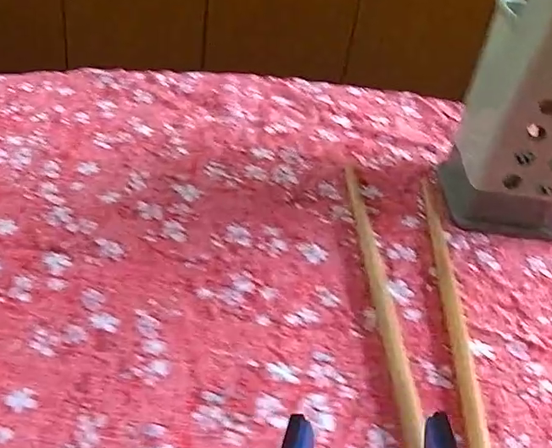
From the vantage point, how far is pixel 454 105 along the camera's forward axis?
1.133 ft

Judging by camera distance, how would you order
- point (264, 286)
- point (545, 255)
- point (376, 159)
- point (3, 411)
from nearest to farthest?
point (3, 411)
point (264, 286)
point (545, 255)
point (376, 159)

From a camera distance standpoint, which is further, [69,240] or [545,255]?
[545,255]

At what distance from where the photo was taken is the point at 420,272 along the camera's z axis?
220 millimetres

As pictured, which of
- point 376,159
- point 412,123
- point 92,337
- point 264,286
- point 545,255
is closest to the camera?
point 92,337

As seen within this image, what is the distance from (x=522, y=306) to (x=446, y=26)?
126.2 cm

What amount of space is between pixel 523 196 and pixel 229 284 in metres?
0.145

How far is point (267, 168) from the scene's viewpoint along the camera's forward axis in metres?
0.266

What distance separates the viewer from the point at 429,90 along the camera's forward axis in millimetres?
1413

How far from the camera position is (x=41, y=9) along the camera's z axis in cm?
119.8

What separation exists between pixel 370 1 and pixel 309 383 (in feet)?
4.133

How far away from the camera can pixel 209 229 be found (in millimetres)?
229

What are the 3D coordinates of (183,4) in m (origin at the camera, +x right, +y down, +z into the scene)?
(-0.250, -0.560, 1.236)

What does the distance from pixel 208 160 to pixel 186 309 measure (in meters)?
0.098

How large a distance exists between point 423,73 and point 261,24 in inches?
18.31

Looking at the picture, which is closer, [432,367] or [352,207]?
[432,367]

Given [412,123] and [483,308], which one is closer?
[483,308]

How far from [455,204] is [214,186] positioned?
0.390 feet

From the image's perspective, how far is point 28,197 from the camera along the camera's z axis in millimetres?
237

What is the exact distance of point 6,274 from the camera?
0.656 feet

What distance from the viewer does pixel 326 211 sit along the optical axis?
24.5 centimetres

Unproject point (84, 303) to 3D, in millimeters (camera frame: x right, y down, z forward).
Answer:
(-75, 28, 192)

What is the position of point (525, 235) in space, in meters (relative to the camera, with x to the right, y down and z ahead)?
(0.126, 0.003, 0.244)
